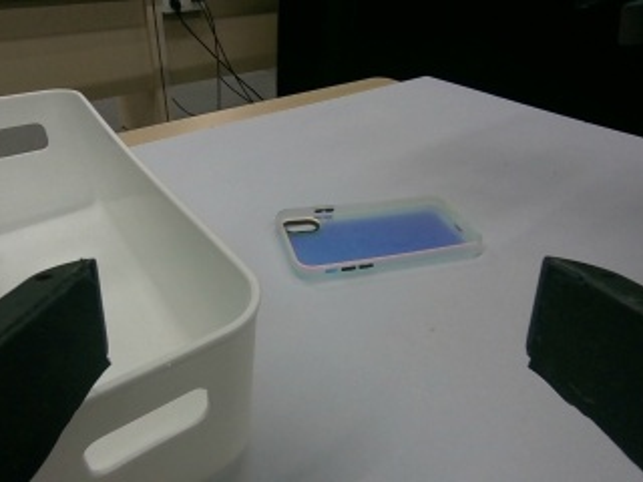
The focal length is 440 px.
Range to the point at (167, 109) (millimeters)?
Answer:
roughly 1775 mm
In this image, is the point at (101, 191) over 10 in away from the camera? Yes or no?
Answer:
yes
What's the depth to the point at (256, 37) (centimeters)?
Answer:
roughly 187.4 cm
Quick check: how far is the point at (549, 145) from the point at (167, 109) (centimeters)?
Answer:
roughly 160.7 cm
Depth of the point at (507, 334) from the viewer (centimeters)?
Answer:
roughly 28.0 cm
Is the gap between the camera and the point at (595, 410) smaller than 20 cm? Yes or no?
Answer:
yes
